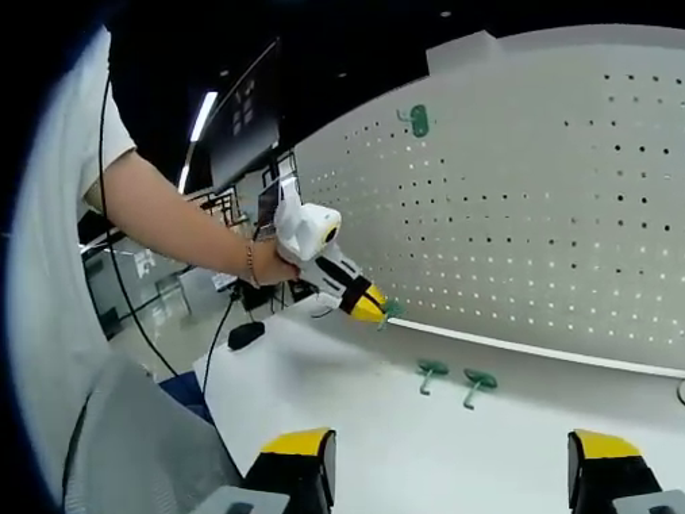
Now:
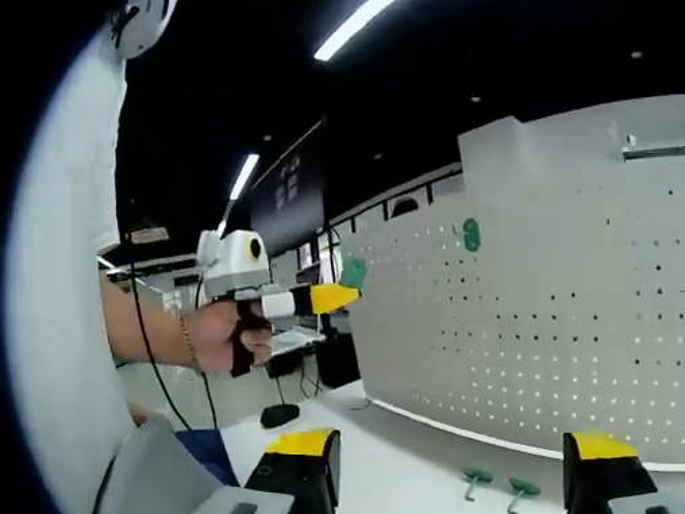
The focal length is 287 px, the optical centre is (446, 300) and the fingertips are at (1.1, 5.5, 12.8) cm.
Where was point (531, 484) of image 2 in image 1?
[488, 376]
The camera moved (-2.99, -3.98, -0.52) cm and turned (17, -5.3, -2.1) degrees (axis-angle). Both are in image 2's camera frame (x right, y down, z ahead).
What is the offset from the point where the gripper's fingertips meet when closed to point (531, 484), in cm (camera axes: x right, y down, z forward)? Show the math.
In image 1: (488, 376)
Lens distortion: too large to triangulate
Depth ≈ 28.5 cm
Right of the camera ≈ 10.3 cm
Down from the camera ≈ 22.4 cm
From the fingertips = (right, down, depth) - fingertips = (10.3, 22.4, 28.5) - (1.1, 5.5, 12.8) = (9.2, 16.9, 15.7) cm
Between the fingers? no
